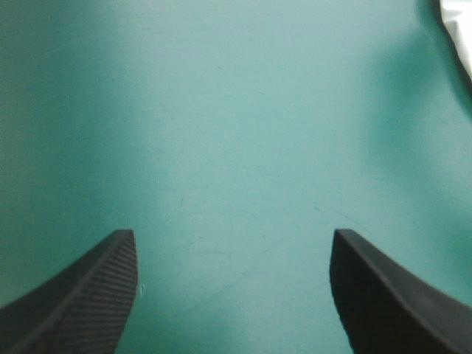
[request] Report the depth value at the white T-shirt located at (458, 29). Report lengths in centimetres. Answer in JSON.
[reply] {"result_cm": 40.9}
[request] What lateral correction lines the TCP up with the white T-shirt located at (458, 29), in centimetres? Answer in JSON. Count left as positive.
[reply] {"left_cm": -25.1}
